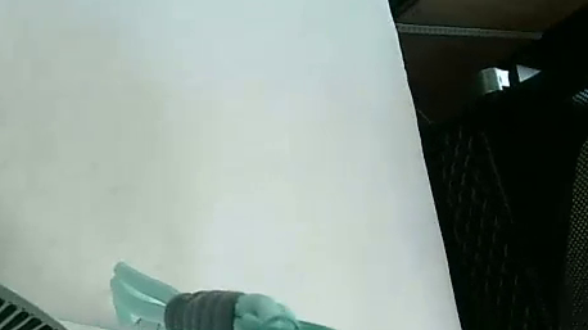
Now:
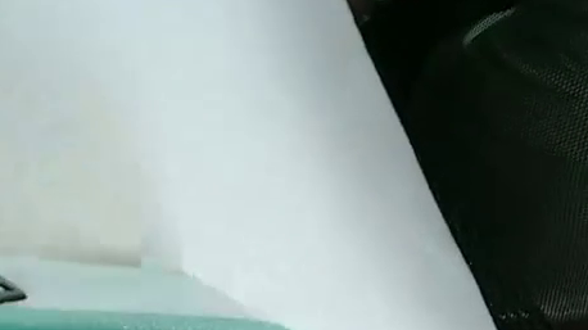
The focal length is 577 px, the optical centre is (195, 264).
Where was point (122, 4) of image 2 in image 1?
[188, 107]
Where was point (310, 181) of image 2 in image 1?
[316, 292]
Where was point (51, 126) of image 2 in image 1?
[105, 201]
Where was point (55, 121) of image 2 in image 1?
[110, 197]
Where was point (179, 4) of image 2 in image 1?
[235, 117]
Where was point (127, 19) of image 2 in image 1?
[190, 121]
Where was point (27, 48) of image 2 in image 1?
[100, 129]
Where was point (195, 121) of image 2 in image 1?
[229, 220]
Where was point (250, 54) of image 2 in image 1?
[287, 171]
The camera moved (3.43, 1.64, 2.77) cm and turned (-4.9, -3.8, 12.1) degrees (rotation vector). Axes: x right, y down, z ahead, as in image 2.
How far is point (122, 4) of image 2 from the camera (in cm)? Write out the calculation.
Match in image 1: (188, 107)
Lens distortion: small
Without the rotation = (188, 107) rotated by (4.9, 3.8, -12.1) degrees = (187, 54)
Shift in x = 187 - 122 = 65 px
Pixels from centre = 187 - 195 = -8 px
Depth = (focal length * move right - pixels from centre * move ahead) / shift = (577 * 3.43 - (-8) * 2.77) / 65 = (1979.11 - (-22.16)) / 65 = 2001.27 / 65 = 30.8 cm
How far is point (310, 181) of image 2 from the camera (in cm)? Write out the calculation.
Match in image 1: (316, 292)
Lens distortion: small
Without the rotation = (316, 292) rotated by (4.9, 3.8, -12.1) degrees = (355, 212)
Shift in x = 355 - 310 = 45 px
Pixels from centre = 355 - 195 = 160 px
Depth = (focal length * move right - pixels from centre * move ahead) / shift = (577 * 3.43 - 160 * 2.77) / 45 = (1979.11 - 443.2) / 45 = 1535.91 / 45 = 34.1 cm
